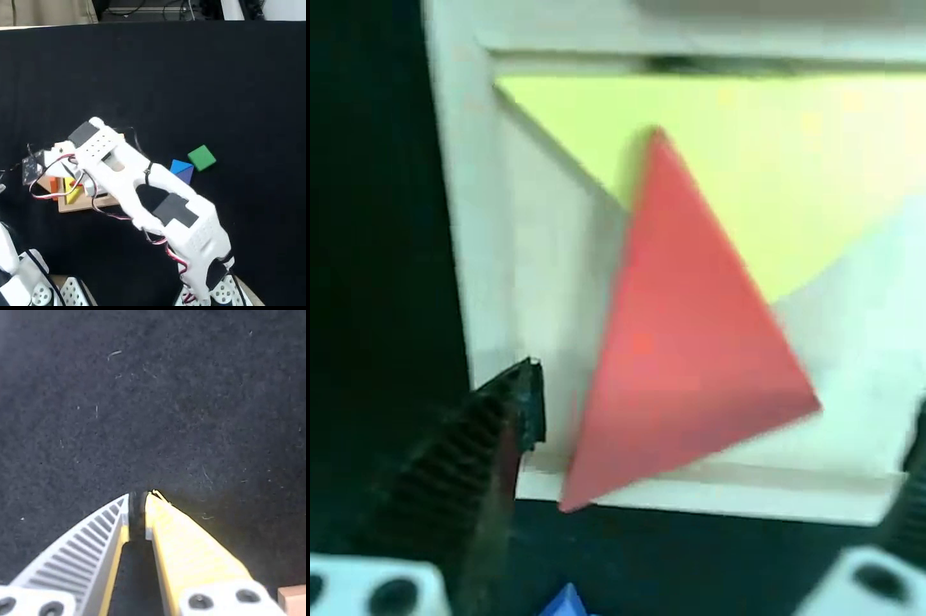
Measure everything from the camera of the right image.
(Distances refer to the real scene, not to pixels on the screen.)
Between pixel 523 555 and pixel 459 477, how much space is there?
0.308 ft

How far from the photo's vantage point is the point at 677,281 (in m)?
0.124

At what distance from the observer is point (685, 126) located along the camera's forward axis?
112 millimetres

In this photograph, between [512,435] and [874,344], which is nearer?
[512,435]

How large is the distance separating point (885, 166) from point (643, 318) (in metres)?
0.056

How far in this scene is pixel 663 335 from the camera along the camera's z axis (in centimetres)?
13.0

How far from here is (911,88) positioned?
0.109m

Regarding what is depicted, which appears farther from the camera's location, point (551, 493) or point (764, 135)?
point (551, 493)

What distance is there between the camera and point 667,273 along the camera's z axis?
12.3 centimetres

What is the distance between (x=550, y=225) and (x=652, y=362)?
3.9 centimetres

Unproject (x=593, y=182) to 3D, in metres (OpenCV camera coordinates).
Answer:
(-0.005, -0.026, 0.119)

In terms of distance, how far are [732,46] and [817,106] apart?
1.9 centimetres

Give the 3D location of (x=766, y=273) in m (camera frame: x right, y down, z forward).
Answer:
(0.032, -0.007, 0.127)

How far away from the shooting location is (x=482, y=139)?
0.113m

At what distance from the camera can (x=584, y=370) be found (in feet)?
0.463

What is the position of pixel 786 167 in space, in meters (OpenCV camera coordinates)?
(0.033, -0.027, 0.115)

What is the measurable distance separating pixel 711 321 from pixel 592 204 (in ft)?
0.119

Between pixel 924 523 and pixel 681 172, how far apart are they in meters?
0.070

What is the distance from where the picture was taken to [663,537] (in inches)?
6.79

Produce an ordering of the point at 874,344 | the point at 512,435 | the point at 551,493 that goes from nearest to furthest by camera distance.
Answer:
the point at 512,435 < the point at 874,344 < the point at 551,493

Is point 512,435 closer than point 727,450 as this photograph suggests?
Yes

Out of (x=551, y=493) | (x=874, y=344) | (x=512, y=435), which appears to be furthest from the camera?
(x=551, y=493)

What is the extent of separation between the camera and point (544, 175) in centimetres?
11.8
